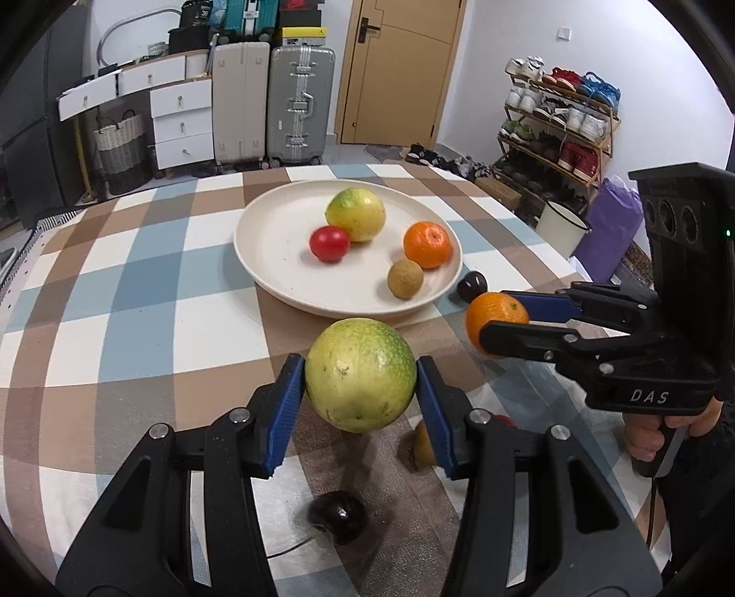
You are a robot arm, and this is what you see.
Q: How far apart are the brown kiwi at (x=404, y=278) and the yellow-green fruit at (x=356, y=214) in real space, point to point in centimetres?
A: 7.0 cm
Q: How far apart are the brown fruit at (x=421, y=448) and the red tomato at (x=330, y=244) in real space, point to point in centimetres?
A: 16.0 cm
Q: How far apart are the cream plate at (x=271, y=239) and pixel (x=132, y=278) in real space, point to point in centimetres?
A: 13.9 cm
